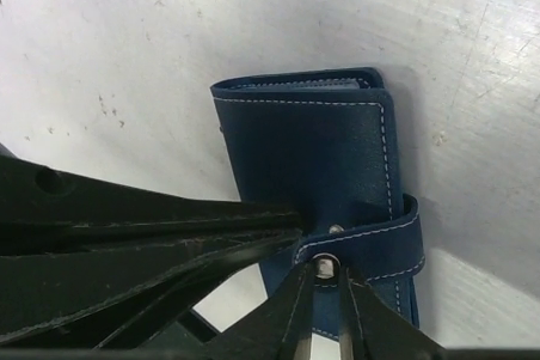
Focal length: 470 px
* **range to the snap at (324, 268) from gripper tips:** 0.003 m
